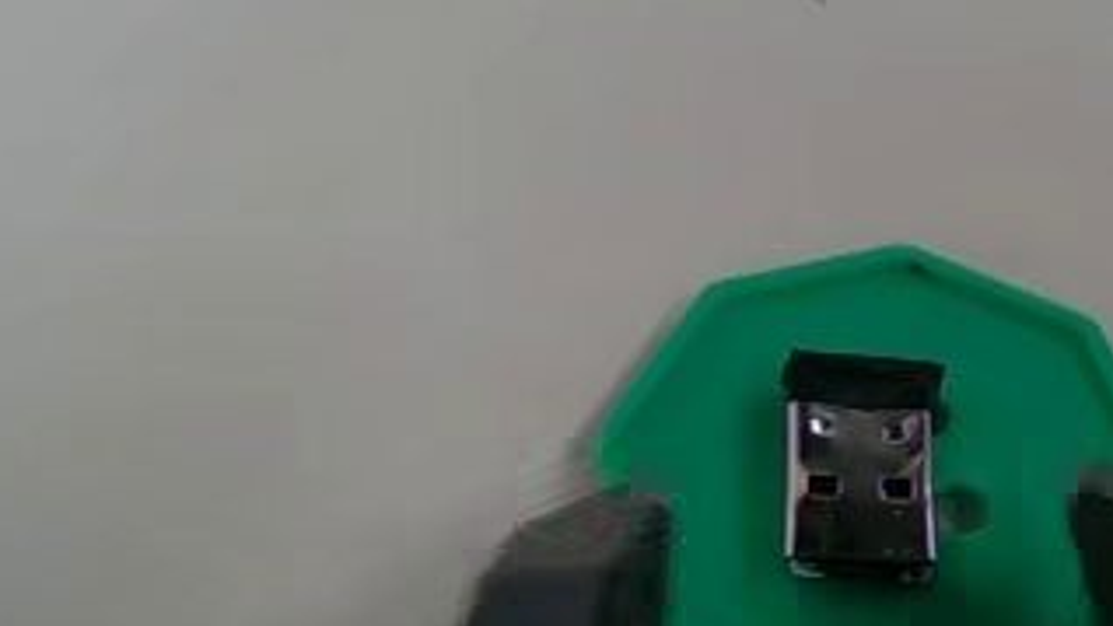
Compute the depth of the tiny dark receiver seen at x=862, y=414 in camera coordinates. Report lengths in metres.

0.117 metres

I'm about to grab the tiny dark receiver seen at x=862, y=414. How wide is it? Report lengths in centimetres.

1.2 centimetres

